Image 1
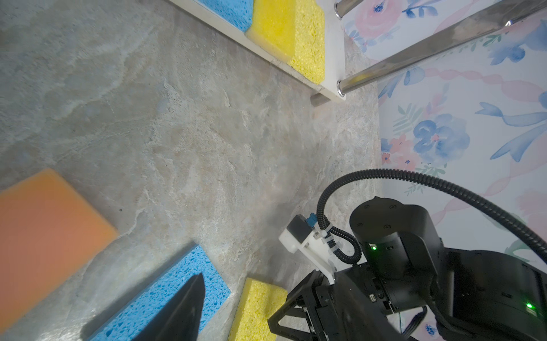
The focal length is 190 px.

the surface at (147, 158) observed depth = 214 mm
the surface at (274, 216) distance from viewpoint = 327 mm
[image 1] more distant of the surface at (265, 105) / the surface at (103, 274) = the surface at (265, 105)
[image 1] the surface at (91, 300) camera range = 177 mm
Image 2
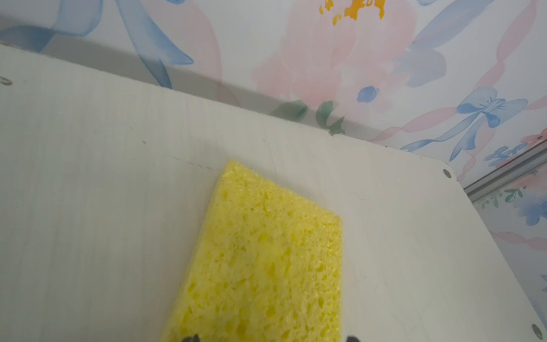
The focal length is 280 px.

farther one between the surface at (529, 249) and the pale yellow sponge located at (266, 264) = the surface at (529, 249)
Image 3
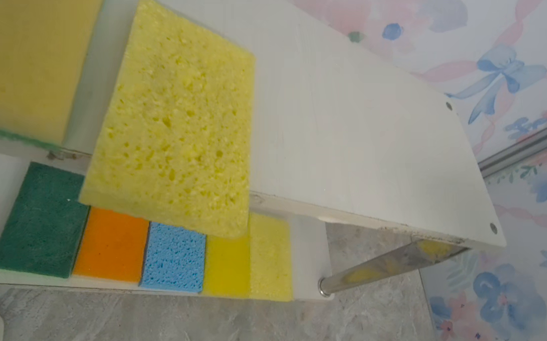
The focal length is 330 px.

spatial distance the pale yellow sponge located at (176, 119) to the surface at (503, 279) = 844 mm
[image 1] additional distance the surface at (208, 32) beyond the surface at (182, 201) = 41 mm
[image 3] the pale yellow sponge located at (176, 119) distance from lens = 177 mm
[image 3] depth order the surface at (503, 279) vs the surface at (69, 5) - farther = the surface at (503, 279)
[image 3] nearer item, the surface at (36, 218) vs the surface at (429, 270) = the surface at (36, 218)
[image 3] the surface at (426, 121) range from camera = 384 mm
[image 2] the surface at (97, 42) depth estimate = 270 mm
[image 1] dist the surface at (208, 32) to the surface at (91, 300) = 326 mm
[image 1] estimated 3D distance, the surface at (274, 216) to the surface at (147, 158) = 201 mm
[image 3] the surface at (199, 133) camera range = 182 mm
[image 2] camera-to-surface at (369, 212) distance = 216 mm
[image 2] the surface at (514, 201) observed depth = 646 mm
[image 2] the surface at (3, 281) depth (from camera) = 92 mm
